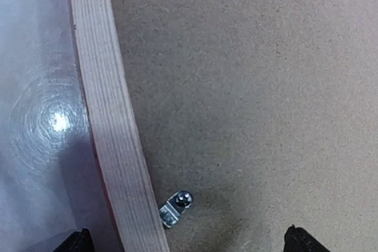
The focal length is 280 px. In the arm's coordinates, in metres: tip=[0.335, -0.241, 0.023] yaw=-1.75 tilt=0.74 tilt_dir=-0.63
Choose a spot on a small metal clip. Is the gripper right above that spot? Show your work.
Small metal clip: pixel (176, 207)
Spot straight below the gripper: (181, 242)
Gap right in the picture ≈ -0.003 m
Gap up in the picture ≈ 0.015 m
Picture right, in the arm's axes = (cos(yaw), sin(yaw)) = (cos(-1.75), sin(-1.75)) = (-0.178, -0.984)
Picture up, in the arm's axes = (-sin(yaw), cos(yaw)) = (0.984, -0.178)
Move = gap right × picture right + gap up × picture up = -0.003 × (-0.178, -0.984) + 0.015 × (0.984, -0.178) = (0.015, 0.000) m
Goal = tip + move = (0.335, -0.241) + (0.015, 0.000) = (0.350, -0.241) m
Length of the move = √(0.015² + 0.000²) = 0.015 m
Lined up (within 0.02 m)? 0.015 < 0.02, so yes
